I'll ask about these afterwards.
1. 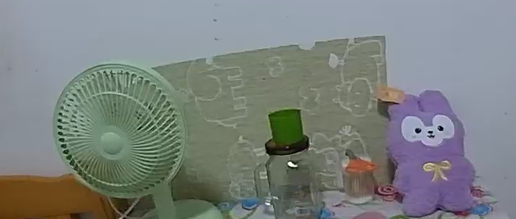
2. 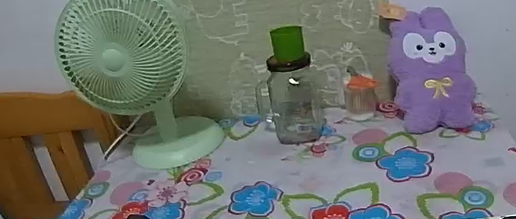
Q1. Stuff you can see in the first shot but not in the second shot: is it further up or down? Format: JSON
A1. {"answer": "up"}

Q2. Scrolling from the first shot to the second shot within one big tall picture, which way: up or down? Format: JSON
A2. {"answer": "down"}

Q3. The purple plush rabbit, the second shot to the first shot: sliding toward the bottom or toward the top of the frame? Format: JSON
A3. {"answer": "toward the bottom"}

